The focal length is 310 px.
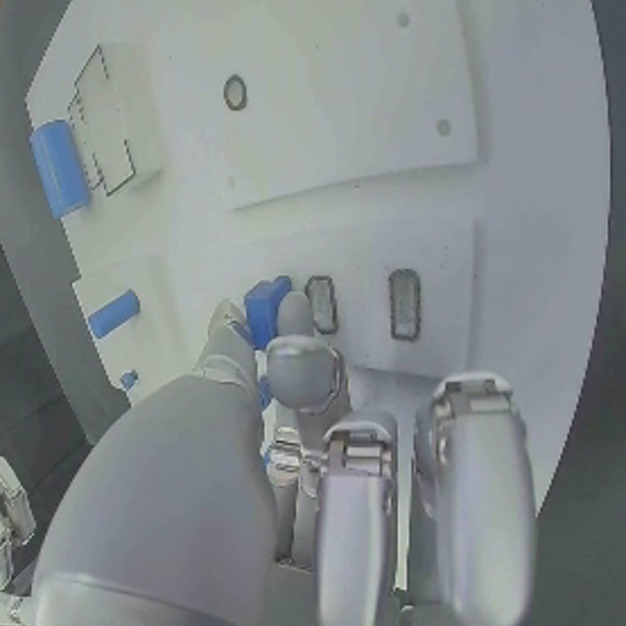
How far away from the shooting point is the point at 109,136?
149 millimetres

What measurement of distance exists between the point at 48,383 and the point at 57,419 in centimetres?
13.7

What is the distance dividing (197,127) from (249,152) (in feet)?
0.114

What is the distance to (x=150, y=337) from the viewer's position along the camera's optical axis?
8.32 inches

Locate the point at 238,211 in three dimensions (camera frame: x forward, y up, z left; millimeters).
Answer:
(149, 41, 35)

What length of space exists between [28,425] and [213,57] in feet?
4.038

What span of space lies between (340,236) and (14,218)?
48.9cm

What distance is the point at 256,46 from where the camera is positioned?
11.1 centimetres

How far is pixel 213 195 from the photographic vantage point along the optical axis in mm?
152

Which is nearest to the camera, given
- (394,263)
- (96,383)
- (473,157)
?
(473,157)

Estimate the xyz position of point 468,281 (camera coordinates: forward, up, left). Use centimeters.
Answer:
(10.9, 1.1, -5.7)

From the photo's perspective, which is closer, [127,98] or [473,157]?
[473,157]

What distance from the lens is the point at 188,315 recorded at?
19.5 centimetres

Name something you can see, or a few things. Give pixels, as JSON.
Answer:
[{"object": "small blue peg", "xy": [270, 313]}]

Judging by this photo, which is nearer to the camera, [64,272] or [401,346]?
[401,346]

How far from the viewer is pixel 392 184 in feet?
0.380

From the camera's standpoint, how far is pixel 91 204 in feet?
0.680

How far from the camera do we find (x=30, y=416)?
76.6 centimetres
